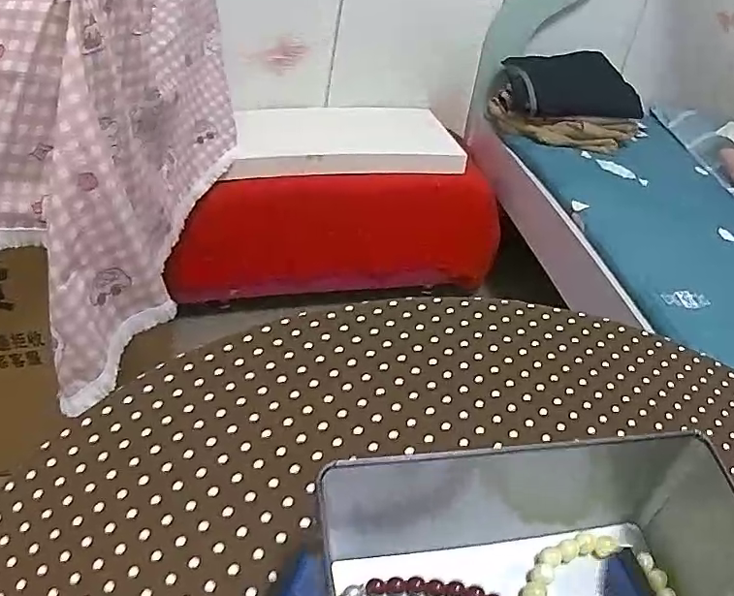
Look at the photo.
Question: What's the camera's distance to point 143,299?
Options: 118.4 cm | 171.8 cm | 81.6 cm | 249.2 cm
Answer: 81.6 cm

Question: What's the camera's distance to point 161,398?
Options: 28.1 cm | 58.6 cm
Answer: 28.1 cm

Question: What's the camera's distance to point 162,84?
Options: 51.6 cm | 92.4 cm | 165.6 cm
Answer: 92.4 cm

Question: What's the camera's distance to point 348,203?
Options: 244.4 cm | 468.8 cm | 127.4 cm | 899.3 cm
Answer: 127.4 cm

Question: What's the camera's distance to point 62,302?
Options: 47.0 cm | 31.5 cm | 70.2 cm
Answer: 70.2 cm

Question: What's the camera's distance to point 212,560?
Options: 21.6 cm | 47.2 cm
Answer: 21.6 cm

